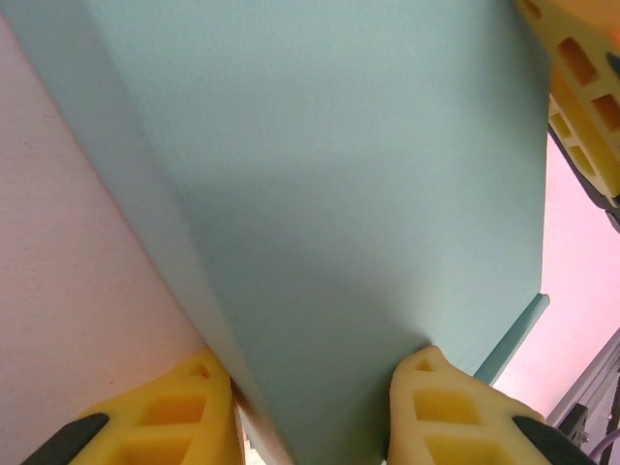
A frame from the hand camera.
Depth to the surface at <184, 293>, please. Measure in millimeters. Approximately 76 mm
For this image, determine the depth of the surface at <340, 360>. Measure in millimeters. Approximately 78 mm
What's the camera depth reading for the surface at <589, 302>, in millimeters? Approximately 339 mm
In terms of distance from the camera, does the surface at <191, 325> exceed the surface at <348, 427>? Yep
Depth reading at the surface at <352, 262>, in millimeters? Approximately 75 mm
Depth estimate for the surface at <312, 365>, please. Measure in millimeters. Approximately 74 mm
